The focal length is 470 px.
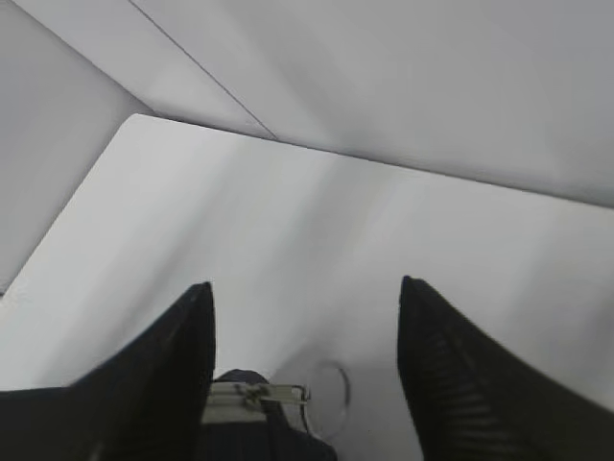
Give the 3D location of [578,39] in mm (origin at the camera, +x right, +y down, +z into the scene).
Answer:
(88, -56, 154)

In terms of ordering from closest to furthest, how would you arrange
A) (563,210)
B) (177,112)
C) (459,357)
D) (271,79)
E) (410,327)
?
(459,357) → (410,327) → (563,210) → (271,79) → (177,112)

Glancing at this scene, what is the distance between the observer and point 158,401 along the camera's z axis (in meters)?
0.078

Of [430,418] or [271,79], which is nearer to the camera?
[430,418]

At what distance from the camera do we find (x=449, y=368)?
0.083m

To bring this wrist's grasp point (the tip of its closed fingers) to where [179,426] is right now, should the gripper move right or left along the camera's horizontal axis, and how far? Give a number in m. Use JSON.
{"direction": "left", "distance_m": 0.023}

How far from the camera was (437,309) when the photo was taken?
99 mm

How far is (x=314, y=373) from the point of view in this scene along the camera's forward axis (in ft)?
0.968

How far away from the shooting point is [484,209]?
275 millimetres

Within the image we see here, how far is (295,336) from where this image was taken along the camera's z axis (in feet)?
1.047

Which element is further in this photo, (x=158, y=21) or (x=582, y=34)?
(x=158, y=21)

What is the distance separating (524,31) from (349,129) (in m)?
0.181

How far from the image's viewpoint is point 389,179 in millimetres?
334

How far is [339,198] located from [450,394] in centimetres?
27.9

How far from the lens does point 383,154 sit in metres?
0.349

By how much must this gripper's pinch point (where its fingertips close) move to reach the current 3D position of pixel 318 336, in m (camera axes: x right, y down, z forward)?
(0.008, 0.055, 0.186)

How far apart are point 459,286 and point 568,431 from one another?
0.209m

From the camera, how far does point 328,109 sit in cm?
32.5

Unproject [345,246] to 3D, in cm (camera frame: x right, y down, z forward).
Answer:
(2.6, 2.3, 33.0)

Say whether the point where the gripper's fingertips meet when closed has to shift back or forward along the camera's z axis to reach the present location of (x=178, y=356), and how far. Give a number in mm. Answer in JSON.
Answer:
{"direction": "back", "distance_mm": 32}

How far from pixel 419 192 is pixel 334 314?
0.098 m

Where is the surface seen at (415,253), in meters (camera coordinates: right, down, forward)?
(0.066, 0.025, 0.291)

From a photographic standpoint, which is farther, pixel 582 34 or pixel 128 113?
pixel 128 113

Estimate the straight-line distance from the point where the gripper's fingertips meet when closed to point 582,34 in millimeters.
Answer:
124

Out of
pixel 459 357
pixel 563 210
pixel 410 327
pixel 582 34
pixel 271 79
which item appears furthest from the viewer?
pixel 271 79

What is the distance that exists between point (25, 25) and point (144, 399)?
719mm

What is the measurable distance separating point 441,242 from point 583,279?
0.255ft
